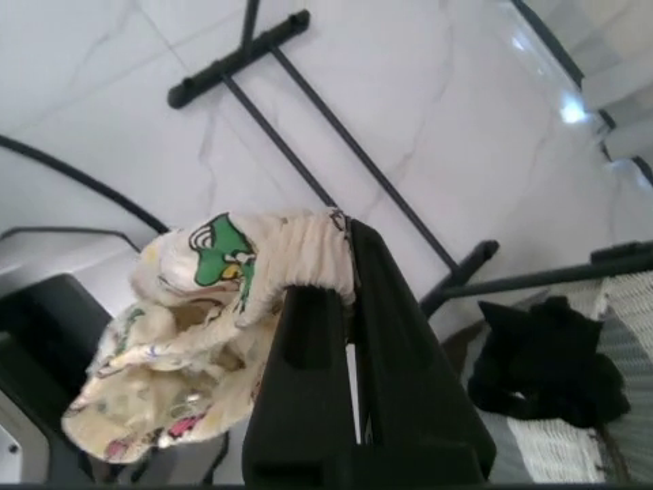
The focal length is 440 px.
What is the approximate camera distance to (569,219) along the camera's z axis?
4.003ft

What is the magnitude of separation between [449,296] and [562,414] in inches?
17.61

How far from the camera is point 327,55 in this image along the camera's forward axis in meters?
1.088

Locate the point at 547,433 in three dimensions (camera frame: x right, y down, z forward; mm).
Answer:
(310, 266, 632)

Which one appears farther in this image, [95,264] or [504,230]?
[504,230]

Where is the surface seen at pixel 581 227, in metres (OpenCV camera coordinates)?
(0.691, -0.046, 1.228)

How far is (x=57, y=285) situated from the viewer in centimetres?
59.9

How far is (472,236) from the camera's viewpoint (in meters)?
1.120

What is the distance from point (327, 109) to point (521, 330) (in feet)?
2.178

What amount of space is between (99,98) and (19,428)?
73.9 cm

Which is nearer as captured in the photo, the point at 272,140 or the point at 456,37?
the point at 272,140

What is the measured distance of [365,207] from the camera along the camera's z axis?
1045 millimetres

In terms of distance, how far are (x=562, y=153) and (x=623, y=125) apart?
169mm

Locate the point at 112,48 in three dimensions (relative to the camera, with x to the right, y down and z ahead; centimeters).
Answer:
(-46.7, -42.8, 92.7)

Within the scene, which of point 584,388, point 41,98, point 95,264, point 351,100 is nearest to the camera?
point 584,388

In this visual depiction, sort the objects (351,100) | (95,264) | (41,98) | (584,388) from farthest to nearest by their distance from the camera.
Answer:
(351,100) → (41,98) → (95,264) → (584,388)

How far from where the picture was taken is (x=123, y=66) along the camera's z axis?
3.042ft

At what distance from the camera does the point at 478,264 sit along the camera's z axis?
3.520ft

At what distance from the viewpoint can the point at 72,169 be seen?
0.859 metres

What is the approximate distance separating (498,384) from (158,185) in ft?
2.397

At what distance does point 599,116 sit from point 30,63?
1.437 metres

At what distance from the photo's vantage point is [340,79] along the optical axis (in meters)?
1.086

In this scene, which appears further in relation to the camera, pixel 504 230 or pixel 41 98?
pixel 504 230
